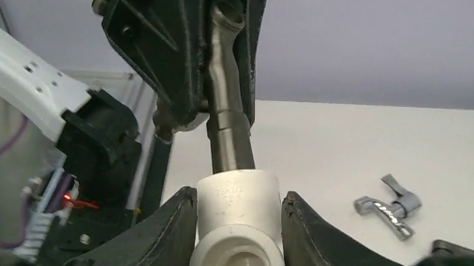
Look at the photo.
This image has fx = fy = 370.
In the left-right direction, the shiny silver faucet at (392, 214) is displaced from the claw by 20.3 cm to the right.
Along the tool axis, the shiny silver faucet at (392, 214) sits beyond the tool tip by 17.5 cm.
Straight-line range from the fingertips to the white elbow fitting at (236, 263): 3.0 cm.
